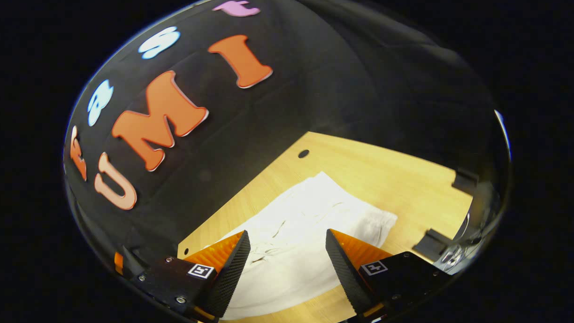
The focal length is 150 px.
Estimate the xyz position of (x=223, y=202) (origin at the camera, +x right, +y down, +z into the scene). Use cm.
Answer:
(-32.3, 23.1, 69.0)

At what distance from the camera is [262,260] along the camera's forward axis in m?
0.32

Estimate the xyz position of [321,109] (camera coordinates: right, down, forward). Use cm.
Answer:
(18.8, -32.1, 75.7)

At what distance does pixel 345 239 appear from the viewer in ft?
0.36

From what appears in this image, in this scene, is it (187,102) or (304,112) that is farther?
(304,112)

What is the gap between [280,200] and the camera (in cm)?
47.2

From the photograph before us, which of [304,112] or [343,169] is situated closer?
[343,169]

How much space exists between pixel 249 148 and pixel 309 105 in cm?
39.5

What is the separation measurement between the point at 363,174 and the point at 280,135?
1.502ft

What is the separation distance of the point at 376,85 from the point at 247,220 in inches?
36.07

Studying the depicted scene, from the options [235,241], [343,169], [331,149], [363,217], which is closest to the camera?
[235,241]

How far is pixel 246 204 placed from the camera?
0.59 meters

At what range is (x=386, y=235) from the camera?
8.76 inches

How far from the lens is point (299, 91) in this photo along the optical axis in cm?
67.7

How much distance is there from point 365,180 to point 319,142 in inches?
13.64

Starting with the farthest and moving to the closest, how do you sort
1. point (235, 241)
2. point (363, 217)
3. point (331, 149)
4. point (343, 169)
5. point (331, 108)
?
point (331, 108) → point (331, 149) → point (343, 169) → point (363, 217) → point (235, 241)

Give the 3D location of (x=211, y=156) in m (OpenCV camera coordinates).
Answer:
(-0.327, -0.027, 0.602)

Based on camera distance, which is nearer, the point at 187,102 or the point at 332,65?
the point at 187,102

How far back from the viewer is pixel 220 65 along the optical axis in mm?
457

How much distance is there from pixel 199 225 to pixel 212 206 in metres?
0.17

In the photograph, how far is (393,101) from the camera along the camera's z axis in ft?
1.92

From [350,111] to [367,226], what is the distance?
0.68 m

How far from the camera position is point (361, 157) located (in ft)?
1.48
